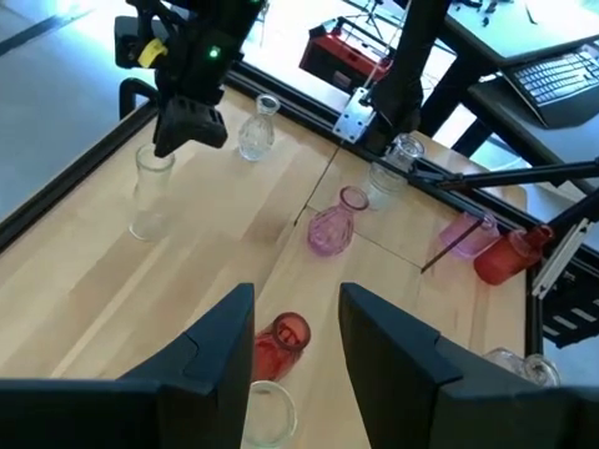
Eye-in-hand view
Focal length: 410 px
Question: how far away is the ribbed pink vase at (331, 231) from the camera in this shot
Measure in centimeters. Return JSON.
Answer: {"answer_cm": 53.6}

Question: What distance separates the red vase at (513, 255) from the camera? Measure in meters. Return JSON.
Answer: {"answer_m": 0.641}

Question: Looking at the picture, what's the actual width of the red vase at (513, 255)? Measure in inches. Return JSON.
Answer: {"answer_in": 2.4}

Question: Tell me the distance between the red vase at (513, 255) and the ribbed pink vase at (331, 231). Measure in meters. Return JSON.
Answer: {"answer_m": 0.331}

